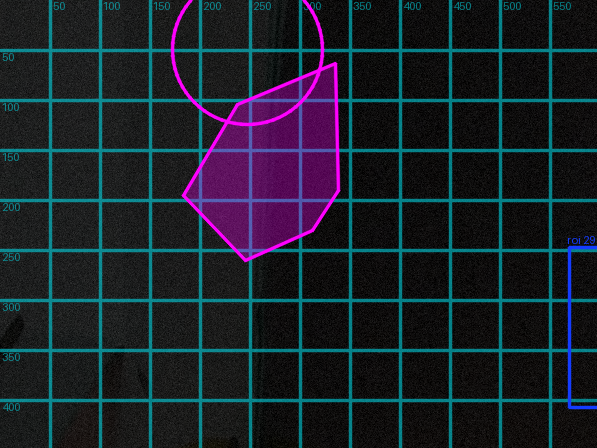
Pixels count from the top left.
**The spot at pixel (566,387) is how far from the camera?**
0.267 metres

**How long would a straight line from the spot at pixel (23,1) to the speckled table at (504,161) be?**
0.192 metres

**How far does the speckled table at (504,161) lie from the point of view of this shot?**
0.275 metres

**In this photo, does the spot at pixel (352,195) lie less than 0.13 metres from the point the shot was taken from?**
no

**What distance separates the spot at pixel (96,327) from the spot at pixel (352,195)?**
0.115 metres

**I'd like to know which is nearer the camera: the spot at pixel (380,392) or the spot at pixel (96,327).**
the spot at pixel (96,327)

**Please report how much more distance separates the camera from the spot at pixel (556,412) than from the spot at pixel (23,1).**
0.082 metres

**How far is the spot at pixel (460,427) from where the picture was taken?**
0.260 metres

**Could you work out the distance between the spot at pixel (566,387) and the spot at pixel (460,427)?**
0.046 metres

